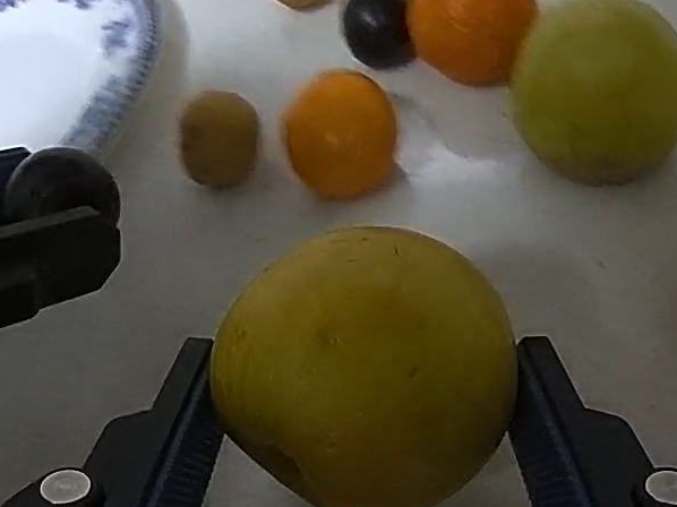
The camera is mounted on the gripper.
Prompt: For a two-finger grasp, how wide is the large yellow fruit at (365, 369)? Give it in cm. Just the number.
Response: 4.6

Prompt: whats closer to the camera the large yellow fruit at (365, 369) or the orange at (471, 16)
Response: large yellow fruit

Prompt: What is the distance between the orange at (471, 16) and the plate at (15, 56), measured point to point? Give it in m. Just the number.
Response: 0.209

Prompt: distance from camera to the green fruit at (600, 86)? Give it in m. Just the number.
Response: 0.157

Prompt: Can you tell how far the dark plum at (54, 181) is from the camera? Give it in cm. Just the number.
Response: 14.4

